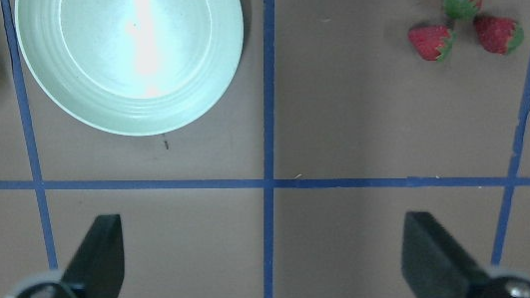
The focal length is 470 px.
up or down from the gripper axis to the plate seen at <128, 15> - up
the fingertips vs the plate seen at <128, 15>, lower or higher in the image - lower
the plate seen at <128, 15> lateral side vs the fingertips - left
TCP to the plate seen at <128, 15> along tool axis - 27.2 cm
